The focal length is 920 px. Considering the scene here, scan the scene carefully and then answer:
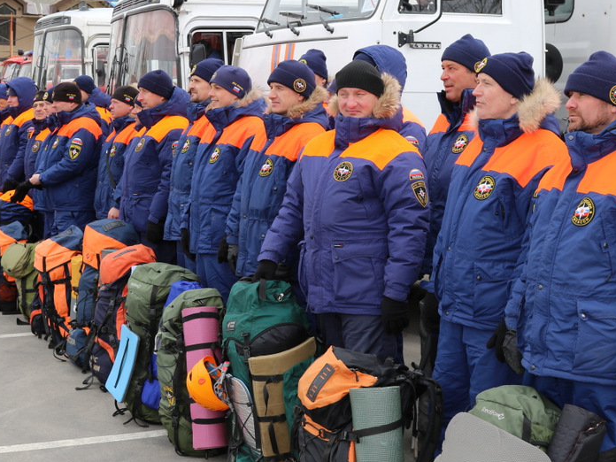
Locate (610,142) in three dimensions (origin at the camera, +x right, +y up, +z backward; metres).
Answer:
(1.18, 0.35, -3.62)

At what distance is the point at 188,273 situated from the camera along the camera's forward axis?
19.6 feet

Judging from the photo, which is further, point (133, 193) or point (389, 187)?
point (133, 193)

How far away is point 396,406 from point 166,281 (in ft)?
7.16

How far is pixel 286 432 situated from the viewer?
4.74 meters

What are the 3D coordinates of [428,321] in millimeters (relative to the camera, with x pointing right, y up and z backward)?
(611, -458, -4704)

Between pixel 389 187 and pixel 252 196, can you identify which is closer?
pixel 389 187

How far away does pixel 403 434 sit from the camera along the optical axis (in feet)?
13.6

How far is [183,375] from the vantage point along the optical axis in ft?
17.1

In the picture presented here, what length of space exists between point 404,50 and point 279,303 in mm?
2913

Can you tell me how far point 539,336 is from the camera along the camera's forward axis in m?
3.66

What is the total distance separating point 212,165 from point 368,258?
81.1 inches

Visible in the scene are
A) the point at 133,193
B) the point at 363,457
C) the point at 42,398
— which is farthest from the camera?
the point at 133,193

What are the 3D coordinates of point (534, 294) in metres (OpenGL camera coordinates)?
(0.90, -0.25, -3.70)

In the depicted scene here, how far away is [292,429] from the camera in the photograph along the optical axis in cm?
454

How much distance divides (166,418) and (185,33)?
7.04m

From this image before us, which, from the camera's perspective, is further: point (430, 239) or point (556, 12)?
point (556, 12)

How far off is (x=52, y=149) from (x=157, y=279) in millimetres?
3493

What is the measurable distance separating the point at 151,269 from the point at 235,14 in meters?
6.38

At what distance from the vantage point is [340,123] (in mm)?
4751

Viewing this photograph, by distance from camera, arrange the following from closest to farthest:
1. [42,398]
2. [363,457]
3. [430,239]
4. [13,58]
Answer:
[363,457], [430,239], [42,398], [13,58]

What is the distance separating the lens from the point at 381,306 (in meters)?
4.54

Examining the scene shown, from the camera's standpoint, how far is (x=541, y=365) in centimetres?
365
